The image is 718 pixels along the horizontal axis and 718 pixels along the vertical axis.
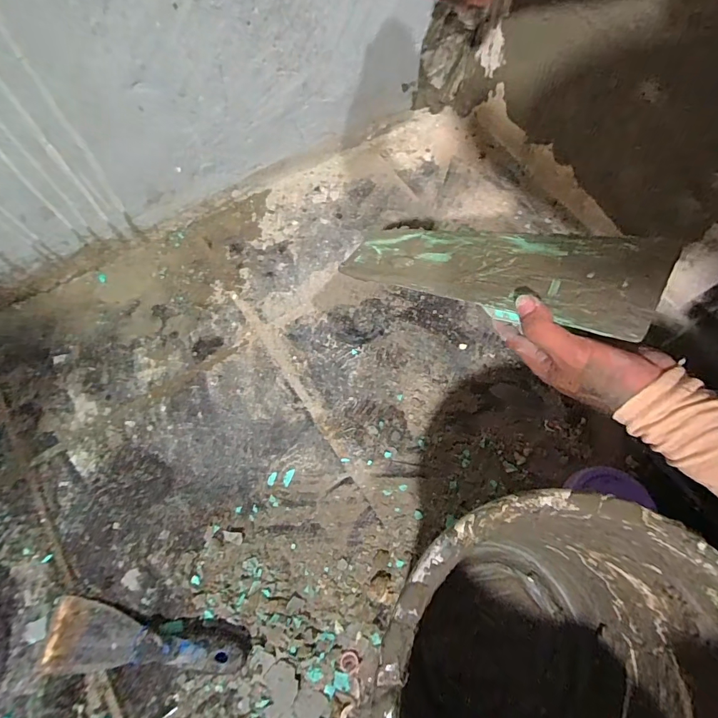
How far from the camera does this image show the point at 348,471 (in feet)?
1.578

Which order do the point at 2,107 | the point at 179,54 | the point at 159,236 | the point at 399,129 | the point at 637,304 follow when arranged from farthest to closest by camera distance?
the point at 399,129 → the point at 159,236 → the point at 179,54 → the point at 2,107 → the point at 637,304

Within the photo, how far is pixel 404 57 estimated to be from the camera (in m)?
0.588

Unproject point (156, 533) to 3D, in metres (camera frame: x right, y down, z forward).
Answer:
(-0.218, 0.188, 0.452)

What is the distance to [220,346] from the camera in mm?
538

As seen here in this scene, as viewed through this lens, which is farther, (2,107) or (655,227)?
(655,227)

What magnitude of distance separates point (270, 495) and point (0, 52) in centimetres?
47.0

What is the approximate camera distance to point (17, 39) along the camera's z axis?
1.152 feet

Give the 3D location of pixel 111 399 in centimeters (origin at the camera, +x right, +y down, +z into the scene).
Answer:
(-29.9, 4.9, 50.9)

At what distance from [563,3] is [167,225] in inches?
22.17

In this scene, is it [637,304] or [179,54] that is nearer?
[637,304]

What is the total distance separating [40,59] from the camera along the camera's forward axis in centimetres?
37.1

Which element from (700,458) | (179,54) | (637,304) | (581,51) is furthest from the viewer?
(581,51)

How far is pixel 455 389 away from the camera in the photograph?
52.2cm

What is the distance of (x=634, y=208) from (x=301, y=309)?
0.448m

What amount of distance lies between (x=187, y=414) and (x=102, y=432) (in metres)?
0.098

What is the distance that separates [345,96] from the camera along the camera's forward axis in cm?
58.1

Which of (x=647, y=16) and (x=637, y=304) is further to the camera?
(x=647, y=16)

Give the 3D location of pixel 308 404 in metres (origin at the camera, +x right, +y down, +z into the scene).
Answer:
(-0.061, 0.055, 0.512)

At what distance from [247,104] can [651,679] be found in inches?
27.33

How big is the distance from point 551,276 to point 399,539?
11.94 inches

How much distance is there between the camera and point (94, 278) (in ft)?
1.862

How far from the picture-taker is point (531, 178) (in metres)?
0.656
